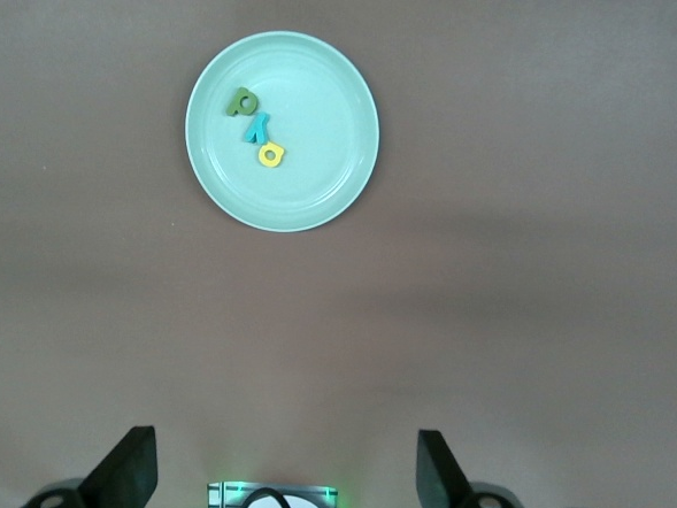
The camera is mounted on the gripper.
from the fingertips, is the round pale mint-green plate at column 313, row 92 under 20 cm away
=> No.
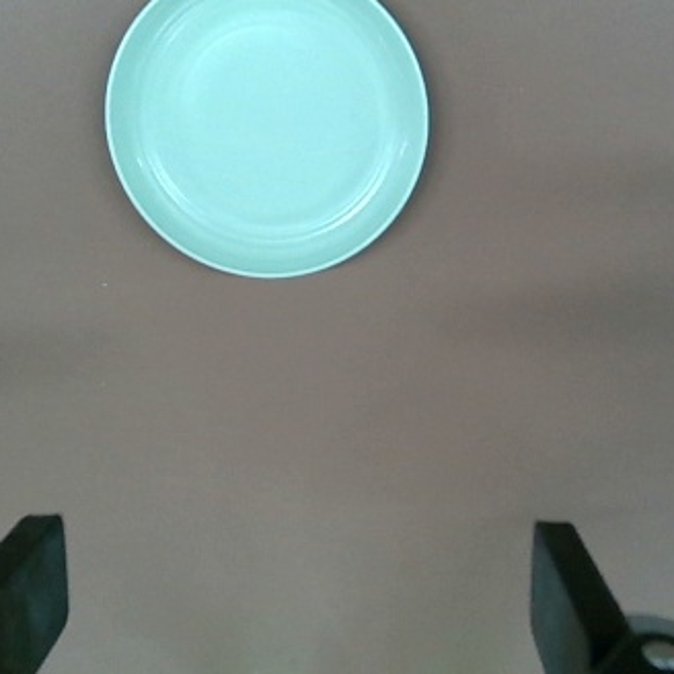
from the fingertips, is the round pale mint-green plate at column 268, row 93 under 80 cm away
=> Yes.
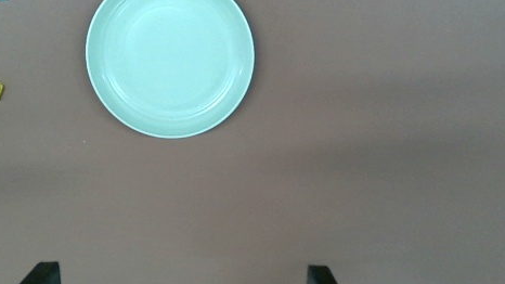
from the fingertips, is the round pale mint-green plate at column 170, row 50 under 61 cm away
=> Yes.
